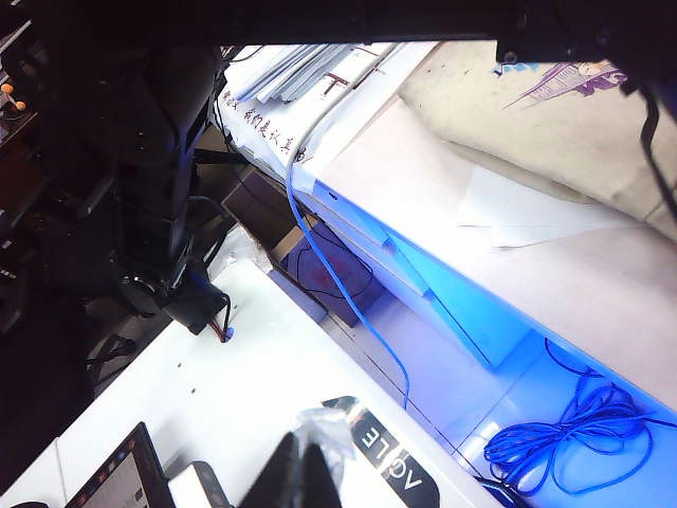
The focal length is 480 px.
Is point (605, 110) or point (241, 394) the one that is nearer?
point (605, 110)

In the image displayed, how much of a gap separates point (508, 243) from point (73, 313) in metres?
1.592

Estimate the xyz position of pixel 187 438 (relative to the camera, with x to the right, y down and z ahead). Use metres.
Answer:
(-0.165, 0.196, 0.508)

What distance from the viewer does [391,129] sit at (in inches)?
24.29

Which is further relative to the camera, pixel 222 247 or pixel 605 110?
pixel 222 247

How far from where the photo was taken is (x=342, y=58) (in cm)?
73.7

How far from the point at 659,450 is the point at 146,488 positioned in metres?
0.937

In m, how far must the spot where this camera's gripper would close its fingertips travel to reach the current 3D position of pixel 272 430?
0.386

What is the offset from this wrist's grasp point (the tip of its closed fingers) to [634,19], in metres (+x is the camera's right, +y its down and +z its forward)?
(0.107, -0.116, 0.066)

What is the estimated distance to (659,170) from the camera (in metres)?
0.346

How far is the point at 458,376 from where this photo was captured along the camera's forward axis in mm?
1208

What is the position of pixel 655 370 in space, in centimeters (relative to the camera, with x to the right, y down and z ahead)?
(20.1, 7.7, 31.3)

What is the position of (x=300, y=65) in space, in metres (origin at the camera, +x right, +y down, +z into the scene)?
(-0.066, -0.284, 0.731)

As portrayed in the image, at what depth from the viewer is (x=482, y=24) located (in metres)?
0.189

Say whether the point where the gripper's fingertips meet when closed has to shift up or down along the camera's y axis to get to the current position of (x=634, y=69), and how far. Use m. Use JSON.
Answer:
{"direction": "up", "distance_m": 0.104}

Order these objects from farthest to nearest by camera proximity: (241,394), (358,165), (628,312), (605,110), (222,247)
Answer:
(222,247)
(358,165)
(241,394)
(605,110)
(628,312)

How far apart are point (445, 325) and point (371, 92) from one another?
0.559 m

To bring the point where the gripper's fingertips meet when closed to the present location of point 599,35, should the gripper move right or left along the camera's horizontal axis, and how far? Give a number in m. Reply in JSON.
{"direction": "right", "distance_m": 0.097}

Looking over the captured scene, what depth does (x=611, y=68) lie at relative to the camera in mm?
438

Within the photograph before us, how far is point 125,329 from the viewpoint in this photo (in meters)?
1.880

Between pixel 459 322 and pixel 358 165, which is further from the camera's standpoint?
pixel 459 322

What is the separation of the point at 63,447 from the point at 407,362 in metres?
0.874

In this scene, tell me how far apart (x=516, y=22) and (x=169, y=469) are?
50.6cm

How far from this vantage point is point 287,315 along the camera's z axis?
20.65 inches

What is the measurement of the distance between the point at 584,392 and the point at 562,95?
79.3 centimetres

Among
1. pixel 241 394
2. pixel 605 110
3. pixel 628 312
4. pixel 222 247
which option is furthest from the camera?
pixel 222 247

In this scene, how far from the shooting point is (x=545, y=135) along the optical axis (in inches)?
17.01
